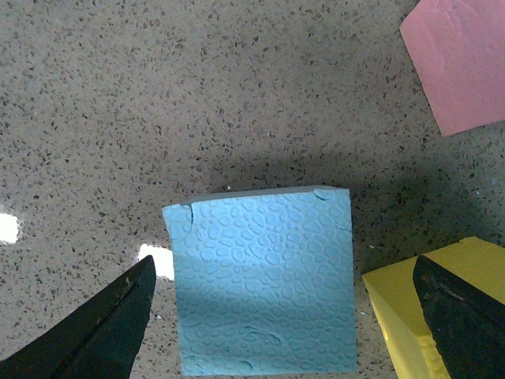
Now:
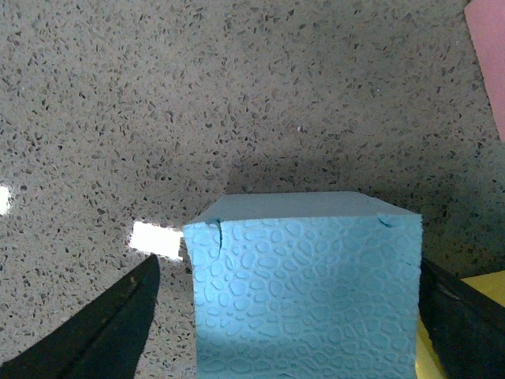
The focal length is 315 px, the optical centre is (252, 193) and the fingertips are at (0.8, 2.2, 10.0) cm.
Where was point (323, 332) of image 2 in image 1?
[277, 289]
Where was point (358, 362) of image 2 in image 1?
[308, 313]
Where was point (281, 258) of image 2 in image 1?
[240, 229]
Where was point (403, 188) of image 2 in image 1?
[362, 180]
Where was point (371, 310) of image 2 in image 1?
[315, 269]
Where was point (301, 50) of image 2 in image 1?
[266, 68]
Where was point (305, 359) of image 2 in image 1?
[265, 313]
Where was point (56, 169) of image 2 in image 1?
[63, 179]
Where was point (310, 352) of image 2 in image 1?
[268, 306]
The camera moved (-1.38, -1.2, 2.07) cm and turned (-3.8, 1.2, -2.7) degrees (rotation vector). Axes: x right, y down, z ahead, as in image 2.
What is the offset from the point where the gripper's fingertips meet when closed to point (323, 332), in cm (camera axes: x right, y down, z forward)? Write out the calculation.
Match in image 1: (277, 289)
Lens distortion: small
With the camera's turn undone = (277, 289) rotated by (3.8, -1.2, 2.7) degrees = (266, 267)
Parallax in y = 267 - 332 = -65 px
Pixels from centre = 267 - 193 = 74 px
Depth = (focal length * move down - pixels from centre * move ahead) / parallax = (315 * (-1.2) - 74 * 2.07) / (-65) = (-378 - 153.18) / (-65) = -531.18 / (-65) = 8.2 cm
Right of the camera = (x - centre x) * depth / focal length = (323 - 252) * 8.2 / 315 = 1.8 cm
Down from the camera = (y - centre y) * depth / focal length = (332 - 193) * 8.2 / 315 = 3.6 cm
Offset = (right, down, depth) - fingertips = (1.8, 3.6, 8.2) - (0.8, 2.2, 10.0) = (1.0, 1.4, -1.8) cm
Is that point where the fingertips would close? yes
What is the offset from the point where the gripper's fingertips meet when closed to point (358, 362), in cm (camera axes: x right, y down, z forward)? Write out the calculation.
Match in image 1: (308, 313)
Lens distortion: small
With the camera's turn undone = (308, 313) rotated by (3.8, -1.2, 2.7) degrees = (295, 292)
Parallax in y = 292 - 362 = -70 px
Pixels from centre = 292 - 193 = 99 px
Depth = (focal length * move down - pixels from centre * move ahead) / parallax = (315 * (-1.2) - 99 * 2.07) / (-70) = (-378 - 204.93) / (-70) = -582.93 / (-70) = 8.3 cm
Right of the camera = (x - centre x) * depth / focal length = (358 - 252) * 8.3 / 315 = 2.8 cm
Down from the camera = (y - centre y) * depth / focal length = (362 - 193) * 8.3 / 315 = 4.5 cm
Offset = (right, down, depth) - fingertips = (2.8, 4.5, 8.3) - (0.8, 2.2, 10.0) = (2.0, 2.3, -1.7) cm
Is that point where the fingertips would close? maybe
